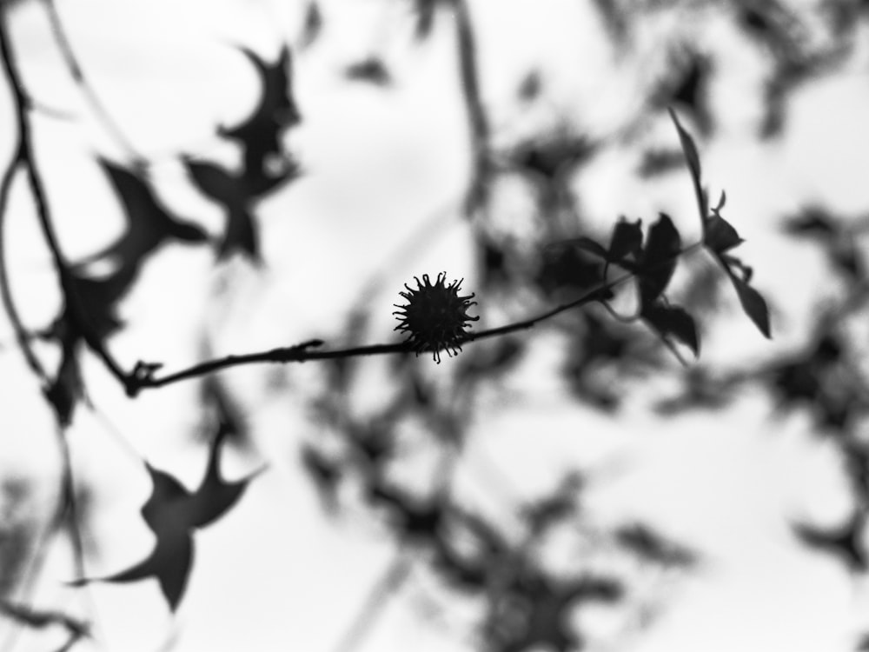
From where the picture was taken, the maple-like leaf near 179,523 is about 21.5 inches away.
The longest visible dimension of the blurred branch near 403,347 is 8.5 inches.
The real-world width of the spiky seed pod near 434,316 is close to 1.2 inches.
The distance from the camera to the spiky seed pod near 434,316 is 19.3 inches.
